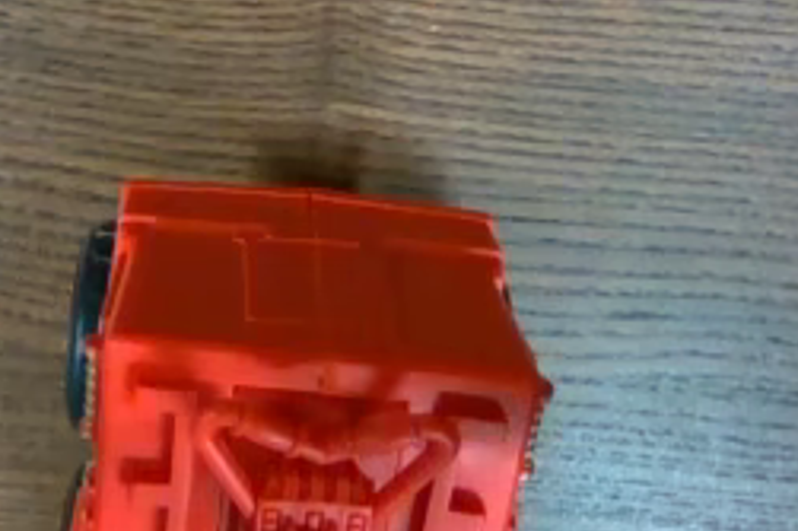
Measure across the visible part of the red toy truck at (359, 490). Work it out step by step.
Actual size ≈ 4.4 cm
Opposite edges: (85, 474), (517, 500)
Size in pixels = √((517 − 85)² + (500 − 474)²) = 433 px
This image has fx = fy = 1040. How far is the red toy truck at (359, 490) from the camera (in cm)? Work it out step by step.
Distance from the camera = focal length × actual size / size in pixels = 1040 × 4.4 / 433 = 10.6 cm
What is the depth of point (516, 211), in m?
0.167
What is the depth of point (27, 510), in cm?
18.7
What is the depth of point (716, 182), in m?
0.166
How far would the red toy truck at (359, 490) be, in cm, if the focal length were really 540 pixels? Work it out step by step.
Distance from the camera = focal length × actual size / size in pixels = 540 × 4.4 / 433 = 5.5 cm
